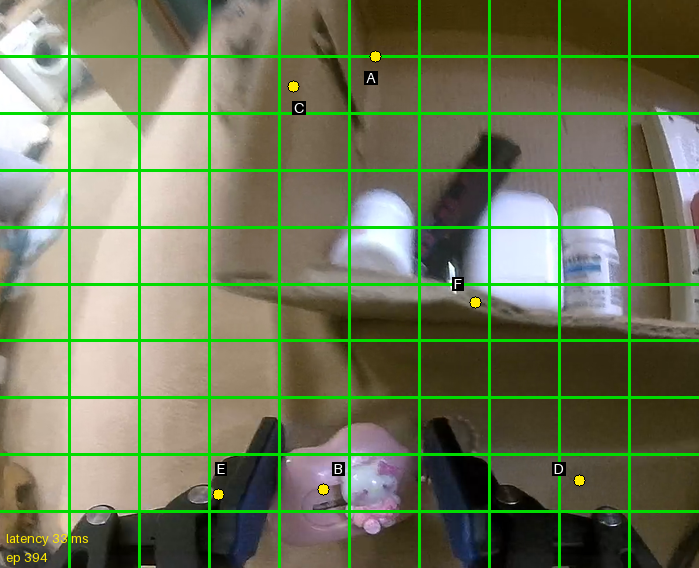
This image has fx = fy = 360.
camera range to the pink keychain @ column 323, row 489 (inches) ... 3.6
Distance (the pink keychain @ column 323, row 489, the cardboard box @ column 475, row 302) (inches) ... 2.9
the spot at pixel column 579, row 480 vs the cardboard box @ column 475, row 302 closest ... cardboard box @ column 475, row 302
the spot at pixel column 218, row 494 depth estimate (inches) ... 2.8
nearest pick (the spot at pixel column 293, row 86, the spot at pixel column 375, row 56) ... spot at pixel column 293, row 86
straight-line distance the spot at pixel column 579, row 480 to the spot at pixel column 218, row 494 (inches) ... 5.0
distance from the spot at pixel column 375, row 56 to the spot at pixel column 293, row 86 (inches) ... 5.2
